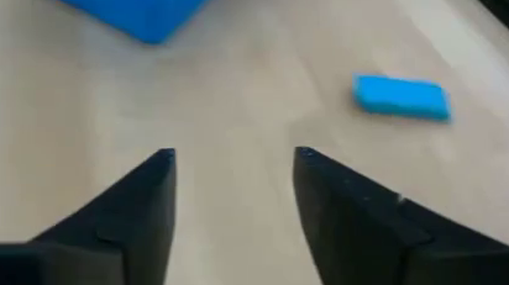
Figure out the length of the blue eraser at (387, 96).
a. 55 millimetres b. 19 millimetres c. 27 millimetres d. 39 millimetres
a. 55 millimetres

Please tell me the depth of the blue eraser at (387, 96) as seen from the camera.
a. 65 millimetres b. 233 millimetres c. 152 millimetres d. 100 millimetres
b. 233 millimetres

